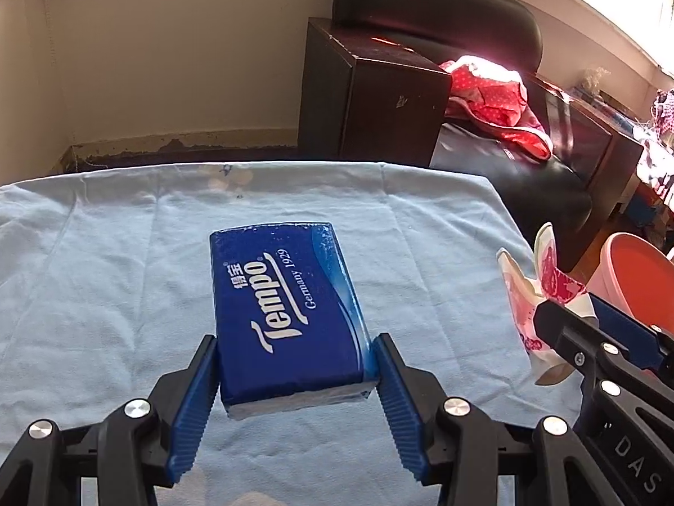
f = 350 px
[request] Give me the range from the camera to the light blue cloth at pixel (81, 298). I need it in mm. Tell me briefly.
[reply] 206 mm, roughly.
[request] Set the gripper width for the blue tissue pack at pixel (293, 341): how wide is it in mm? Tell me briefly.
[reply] Roughly 50 mm.
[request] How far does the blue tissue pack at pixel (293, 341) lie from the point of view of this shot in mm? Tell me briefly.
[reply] 109 mm.
